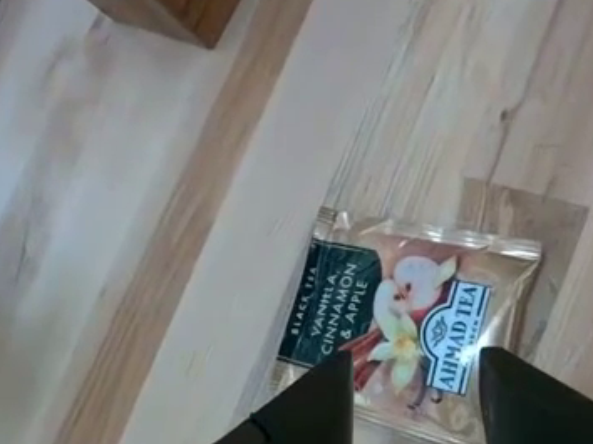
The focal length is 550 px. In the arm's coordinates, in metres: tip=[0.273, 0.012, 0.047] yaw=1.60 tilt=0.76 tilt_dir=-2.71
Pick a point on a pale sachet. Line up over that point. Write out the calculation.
Pale sachet: at (407, 324)
Spot straight below the gripper: (469, 402)
Error right in the image ≈ -0.016 m
Error up in the image ≈ 0.023 m
Image right, in the arm's axes = (cos(yaw), sin(yaw)) = (cos(1.60), sin(1.60)) = (-0.029, 1.000)
Image up, in the arm's axes = (-sin(yaw), cos(yaw)) = (-1.000, -0.029)
Move = error right · image right + error up · image up = -0.016 · (-0.029, 1.000) + 0.023 · (-1.000, -0.029) = (-0.023, -0.017) m
Target = tip + move = (0.273, 0.012) + (-0.023, -0.017) = (0.250, -0.005) m
Distance to move = √((-0.023)² + (-0.017)²) = 0.029 m
Lined up to begin with (within 0.02 m)? 0.029 ≥ 0.02, so no
